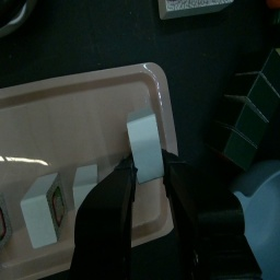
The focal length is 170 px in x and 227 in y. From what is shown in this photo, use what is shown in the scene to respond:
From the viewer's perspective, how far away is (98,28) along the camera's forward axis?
17.3 cm

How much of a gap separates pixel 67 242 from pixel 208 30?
0.240m

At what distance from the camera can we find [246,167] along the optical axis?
184 mm

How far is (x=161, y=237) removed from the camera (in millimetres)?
221

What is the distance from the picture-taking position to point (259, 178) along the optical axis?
6.96 inches

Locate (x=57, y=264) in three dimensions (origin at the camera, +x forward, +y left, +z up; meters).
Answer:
(0.189, 0.093, -0.104)

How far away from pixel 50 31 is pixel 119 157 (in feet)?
0.382

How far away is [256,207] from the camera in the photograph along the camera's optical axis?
9.13 inches

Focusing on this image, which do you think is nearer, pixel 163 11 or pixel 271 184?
pixel 163 11

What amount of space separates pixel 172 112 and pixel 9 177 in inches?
7.00

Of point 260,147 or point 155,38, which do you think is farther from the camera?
point 260,147

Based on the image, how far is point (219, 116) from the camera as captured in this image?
198 millimetres

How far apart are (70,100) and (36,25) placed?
0.197 ft

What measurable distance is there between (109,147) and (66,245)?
0.098m

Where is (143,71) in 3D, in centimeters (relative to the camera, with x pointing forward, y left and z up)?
(17.5, -0.3, 5.2)

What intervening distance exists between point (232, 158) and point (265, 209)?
11.0 cm

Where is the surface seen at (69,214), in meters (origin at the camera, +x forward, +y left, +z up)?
(0.190, 0.079, -0.063)

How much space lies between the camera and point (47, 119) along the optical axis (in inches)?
6.88

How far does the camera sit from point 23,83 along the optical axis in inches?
6.58

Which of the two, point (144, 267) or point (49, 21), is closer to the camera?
point (49, 21)

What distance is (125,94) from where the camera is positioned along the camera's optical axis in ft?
0.604
